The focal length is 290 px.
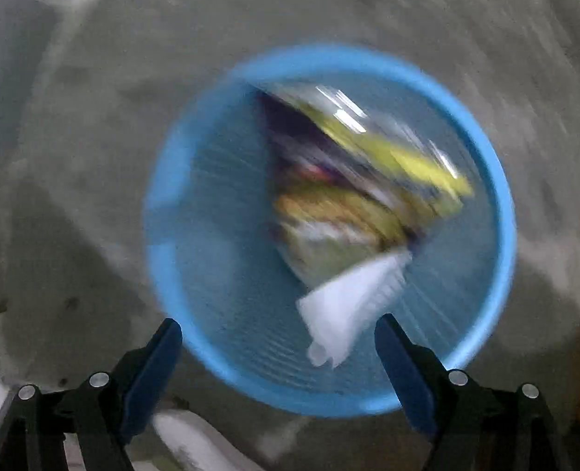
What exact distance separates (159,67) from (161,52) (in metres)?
0.032

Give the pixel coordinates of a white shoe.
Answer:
(205, 456)

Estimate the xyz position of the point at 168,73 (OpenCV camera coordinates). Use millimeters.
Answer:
(-160, -223, 317)

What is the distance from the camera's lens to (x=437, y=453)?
43mm

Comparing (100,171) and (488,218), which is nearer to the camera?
(488,218)

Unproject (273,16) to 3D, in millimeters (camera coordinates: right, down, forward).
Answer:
(-18, -296, 301)

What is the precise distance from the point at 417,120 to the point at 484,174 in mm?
59

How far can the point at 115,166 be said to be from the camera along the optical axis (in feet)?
1.037

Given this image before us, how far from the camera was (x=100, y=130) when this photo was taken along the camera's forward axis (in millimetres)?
326

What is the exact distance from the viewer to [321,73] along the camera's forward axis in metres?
0.174

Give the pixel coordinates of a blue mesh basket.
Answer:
(506, 219)

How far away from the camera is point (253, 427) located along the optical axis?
0.869 ft

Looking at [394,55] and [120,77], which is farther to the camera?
[120,77]

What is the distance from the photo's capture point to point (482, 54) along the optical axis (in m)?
0.263

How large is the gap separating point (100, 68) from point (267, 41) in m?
0.291

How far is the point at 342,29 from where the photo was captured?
289mm

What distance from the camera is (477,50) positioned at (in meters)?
0.265

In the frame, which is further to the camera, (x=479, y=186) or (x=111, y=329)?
(x=111, y=329)

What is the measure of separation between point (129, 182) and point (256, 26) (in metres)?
0.264
